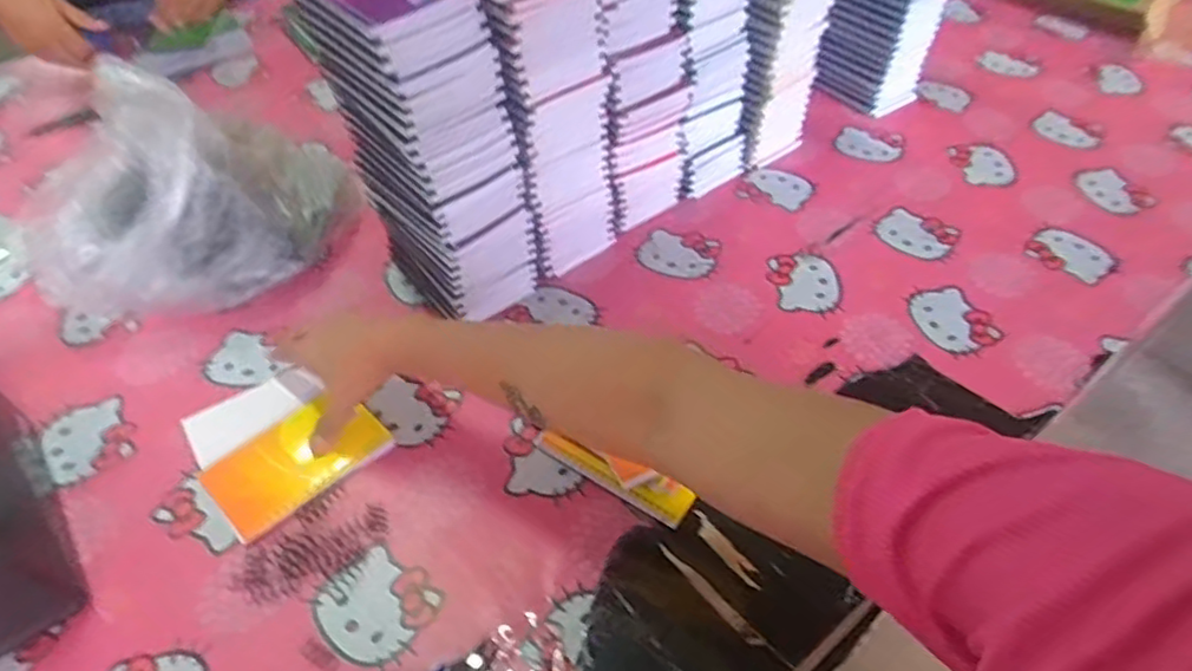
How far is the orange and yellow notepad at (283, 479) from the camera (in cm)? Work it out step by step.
Edges: (221, 511), (369, 410)
True size ≈ 14.7 cm
Apparent size = √((369 − 221)² + (511 − 410)²) = 179 px
Focal length ≈ 710 px
Depth = focal length × true size / apparent size = 710 × 14.7 / 179 = 58.3 cm
